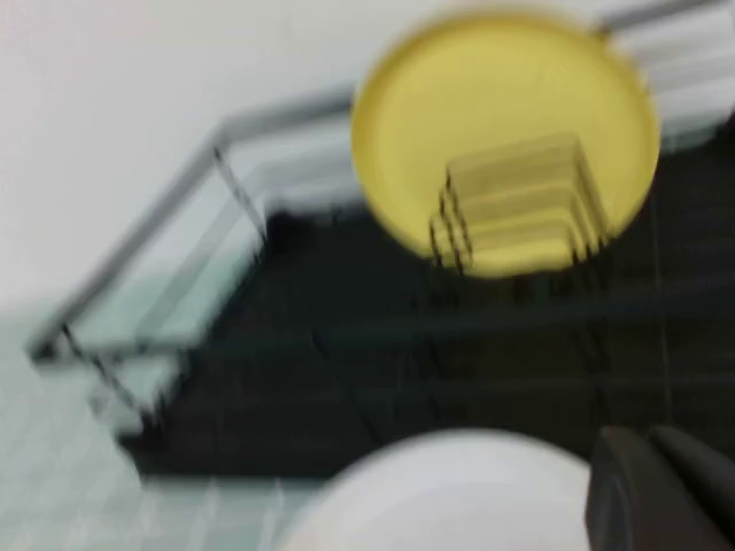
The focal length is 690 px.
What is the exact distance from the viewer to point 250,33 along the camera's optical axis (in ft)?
1.914

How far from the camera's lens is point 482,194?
1.554 feet

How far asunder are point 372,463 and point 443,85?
25.4 centimetres

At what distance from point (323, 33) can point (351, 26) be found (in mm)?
25

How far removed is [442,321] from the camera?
0.294 m

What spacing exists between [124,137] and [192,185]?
82 millimetres

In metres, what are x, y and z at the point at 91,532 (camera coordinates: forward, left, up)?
(0.441, 0.168, -0.157)

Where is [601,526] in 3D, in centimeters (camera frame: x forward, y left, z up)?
(10.8, -3.8, -3.8)

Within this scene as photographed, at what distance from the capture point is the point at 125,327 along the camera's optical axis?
644 mm

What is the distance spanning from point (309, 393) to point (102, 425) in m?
0.181

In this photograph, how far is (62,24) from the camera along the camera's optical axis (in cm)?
61.4

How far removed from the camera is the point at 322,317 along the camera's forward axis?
1.677 feet

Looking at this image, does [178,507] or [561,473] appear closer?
[561,473]

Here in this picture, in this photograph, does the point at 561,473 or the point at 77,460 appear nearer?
the point at 561,473

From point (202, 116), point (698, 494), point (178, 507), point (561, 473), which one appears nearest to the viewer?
point (698, 494)

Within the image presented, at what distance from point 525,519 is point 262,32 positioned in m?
0.442

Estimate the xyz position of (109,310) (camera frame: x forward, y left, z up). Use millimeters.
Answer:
(678, 242, -26)

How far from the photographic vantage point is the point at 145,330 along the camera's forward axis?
2.060ft

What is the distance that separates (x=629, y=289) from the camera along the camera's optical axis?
41.2cm

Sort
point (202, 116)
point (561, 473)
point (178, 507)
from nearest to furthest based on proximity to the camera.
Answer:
point (561, 473)
point (178, 507)
point (202, 116)

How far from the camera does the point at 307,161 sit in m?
0.638
